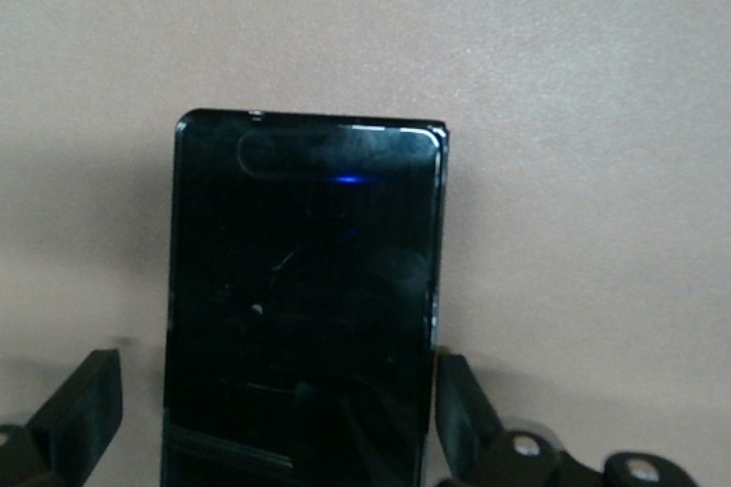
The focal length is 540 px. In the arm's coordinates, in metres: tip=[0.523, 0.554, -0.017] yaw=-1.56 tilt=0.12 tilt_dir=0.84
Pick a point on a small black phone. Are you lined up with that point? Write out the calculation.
Small black phone: at (307, 239)
Spot straight below the gripper: (283, 364)
Gap right in the picture: about 0.011 m
Gap up in the picture: about 0.043 m
Picture right, in the arm's axes = (cos(yaw), sin(yaw)) = (cos(-1.56), sin(-1.56)) = (0.011, -1.000)
Picture up, in the arm's axes = (-sin(yaw), cos(yaw)) = (1.000, 0.011)
Move = gap right * picture right + gap up * picture up = 0.011 * (0.011, -1.000) + 0.043 * (1.000, 0.011) = (0.043, -0.011) m
New position = tip + move = (0.523, 0.554) + (0.043, -0.011) = (0.566, 0.543) m
Length of the move = sqrt(0.043^2 + (-0.011)^2) = 0.044 m
Lined up (within 0.02 m)? 0.044 >= 0.02, so no
